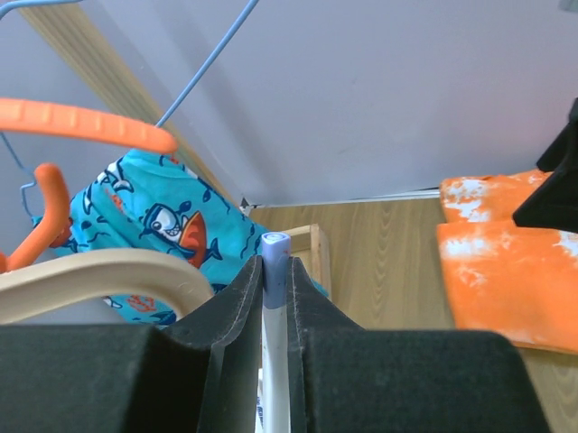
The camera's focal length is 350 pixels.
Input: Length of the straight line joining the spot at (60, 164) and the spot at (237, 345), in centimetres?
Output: ~49.0 cm
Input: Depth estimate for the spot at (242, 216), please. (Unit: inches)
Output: ~14.9 in
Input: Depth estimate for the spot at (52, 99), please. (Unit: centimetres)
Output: ~44.5 cm
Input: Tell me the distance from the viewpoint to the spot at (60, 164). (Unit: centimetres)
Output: ~45.1 cm
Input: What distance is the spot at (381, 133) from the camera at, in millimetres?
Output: ~610 mm
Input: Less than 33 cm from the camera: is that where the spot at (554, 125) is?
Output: No
